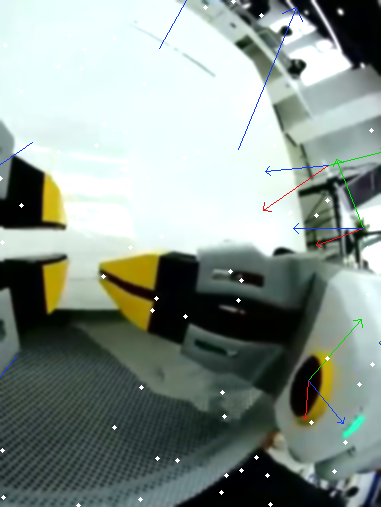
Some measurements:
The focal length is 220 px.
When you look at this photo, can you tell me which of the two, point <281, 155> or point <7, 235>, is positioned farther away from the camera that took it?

point <281, 155>

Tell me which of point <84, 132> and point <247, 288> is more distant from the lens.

point <84, 132>

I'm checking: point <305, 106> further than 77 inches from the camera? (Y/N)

Y

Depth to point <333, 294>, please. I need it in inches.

around 2.6 inches

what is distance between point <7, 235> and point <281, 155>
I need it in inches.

around 31.6 inches

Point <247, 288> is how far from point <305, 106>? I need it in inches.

around 168.8 inches

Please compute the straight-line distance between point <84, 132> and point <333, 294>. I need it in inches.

around 10.9 inches

